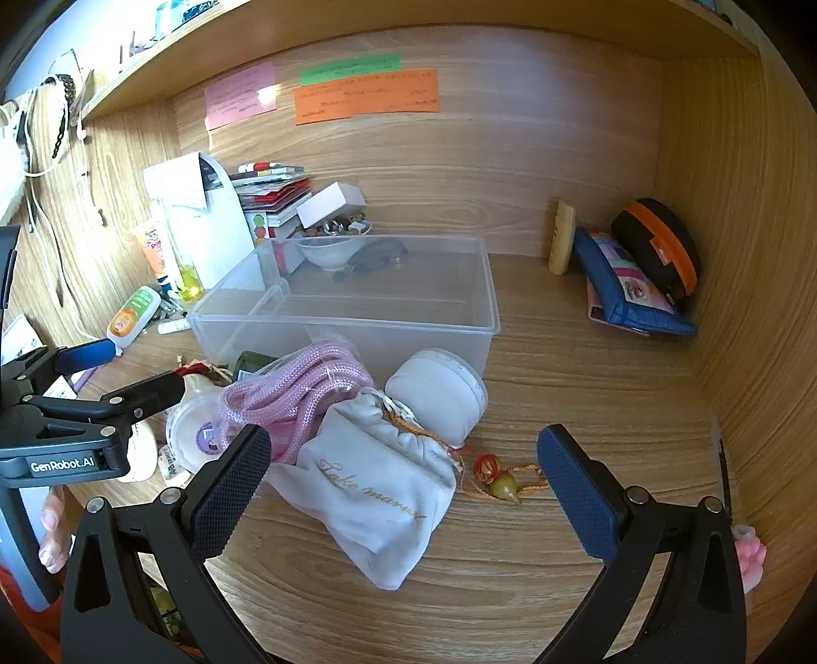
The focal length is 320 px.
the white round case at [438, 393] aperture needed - 6.1 cm
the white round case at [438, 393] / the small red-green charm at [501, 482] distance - 7.1 cm
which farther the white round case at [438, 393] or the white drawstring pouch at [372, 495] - the white round case
